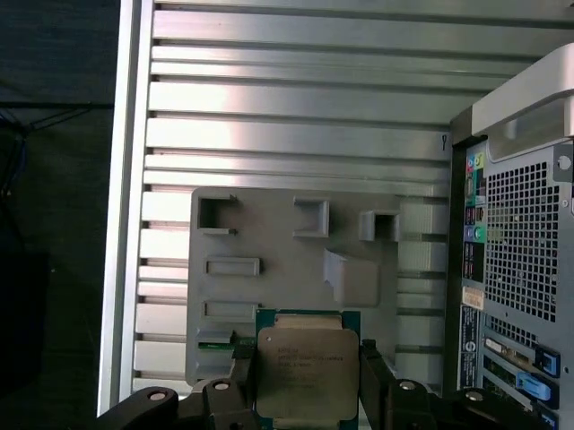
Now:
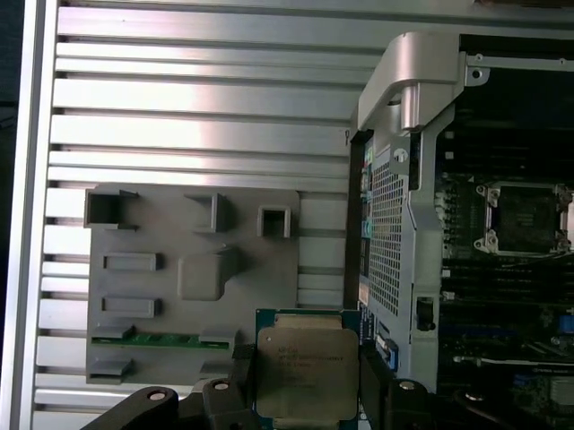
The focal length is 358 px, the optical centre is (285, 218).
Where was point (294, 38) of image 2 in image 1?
[391, 44]
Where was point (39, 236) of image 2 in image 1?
[136, 240]
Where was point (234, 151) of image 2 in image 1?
[331, 156]
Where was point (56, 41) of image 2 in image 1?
[152, 45]
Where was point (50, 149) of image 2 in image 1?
[146, 152]
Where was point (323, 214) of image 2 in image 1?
[421, 218]
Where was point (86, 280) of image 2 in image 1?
[185, 285]
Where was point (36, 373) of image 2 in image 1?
[134, 377]
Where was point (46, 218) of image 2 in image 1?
[142, 222]
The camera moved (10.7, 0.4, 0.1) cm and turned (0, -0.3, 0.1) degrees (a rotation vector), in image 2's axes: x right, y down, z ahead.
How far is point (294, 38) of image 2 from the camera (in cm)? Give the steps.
In image 1: (391, 44)
Lens distortion: small
Without the rotation = (391, 44) rotated by (0, 0.3, -0.1) degrees = (393, 44)
Shift in x = 393 - 294 = 99 px
Pixels from centre = 393 - 285 = 108 px
Depth = (focal length * move right - pixels from centre * move ahead) / shift = (358 * 10.7 - 108 * 0.1) / 99 = (3830.6 - 10.8) / 99 = 3819.8 / 99 = 38.6 cm
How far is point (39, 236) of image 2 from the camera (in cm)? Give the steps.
In image 1: (136, 240)
Lens distortion: small
Without the rotation = (136, 240) rotated by (0, 0.3, -0.1) degrees = (138, 240)
Shift in x = 138 - 39 = 99 px
Pixels from centre = 138 - 285 = -147 px
Depth = (focal length * move right - pixels from centre * move ahead) / shift = (358 * 10.7 - (-147) * 0.1) / 99 = (3830.6 - (-14.7)) / 99 = 3845.3 / 99 = 38.8 cm
